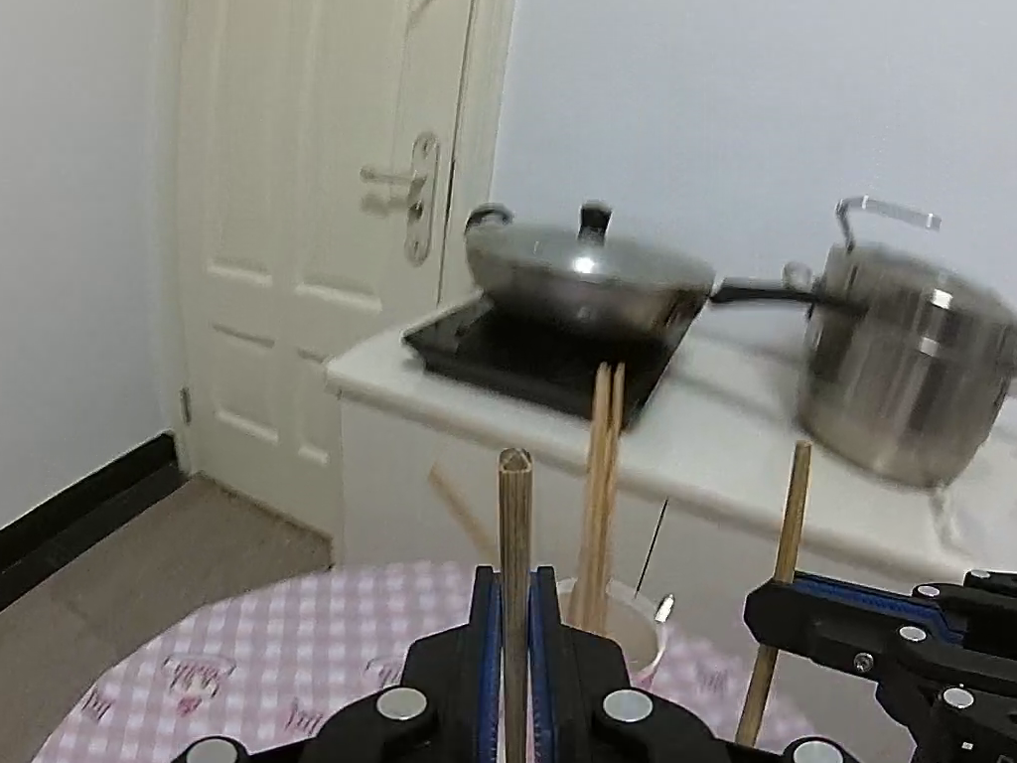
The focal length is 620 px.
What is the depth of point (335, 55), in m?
1.019
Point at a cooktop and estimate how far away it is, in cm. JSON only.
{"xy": [480, 347], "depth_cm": 68.6}
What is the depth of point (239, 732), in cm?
34.2
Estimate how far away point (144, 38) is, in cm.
110.9
